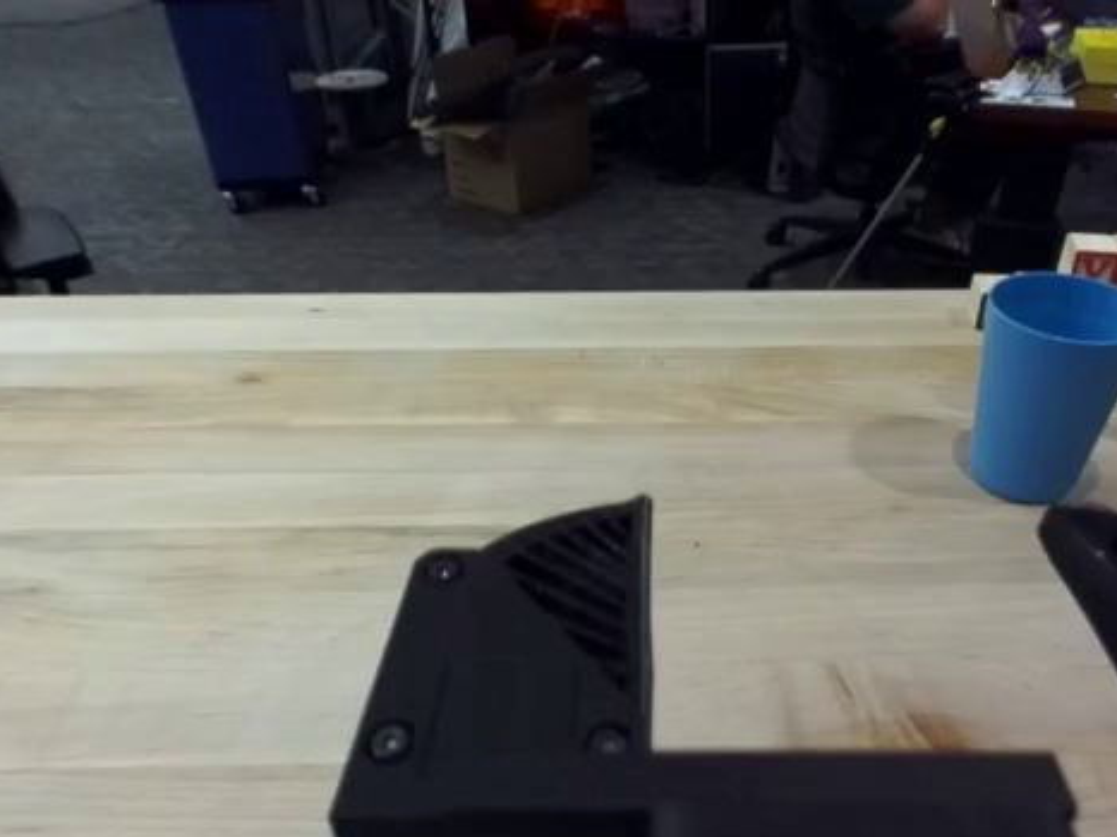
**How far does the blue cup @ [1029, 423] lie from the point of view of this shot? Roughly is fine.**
43 centimetres

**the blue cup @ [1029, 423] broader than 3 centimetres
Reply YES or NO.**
YES

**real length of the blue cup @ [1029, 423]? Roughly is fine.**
12 centimetres

